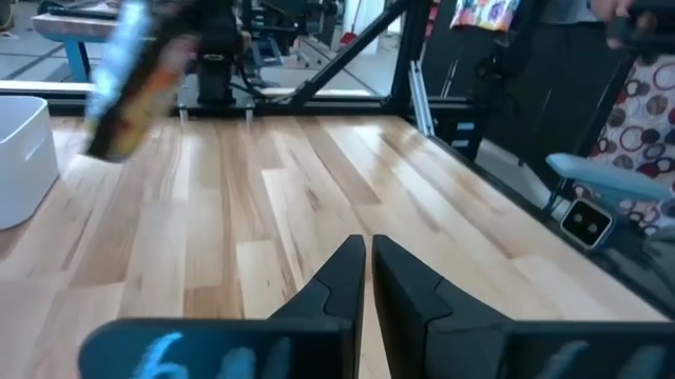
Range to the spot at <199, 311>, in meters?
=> 0.255 meters
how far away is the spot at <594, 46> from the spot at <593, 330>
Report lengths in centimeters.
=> 267.3 centimeters
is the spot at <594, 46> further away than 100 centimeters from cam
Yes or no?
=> Yes
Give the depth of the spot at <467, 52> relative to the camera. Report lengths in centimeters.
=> 293.1 centimeters
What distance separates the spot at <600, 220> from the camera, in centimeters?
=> 35.8 centimeters
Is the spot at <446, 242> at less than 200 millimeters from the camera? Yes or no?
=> No
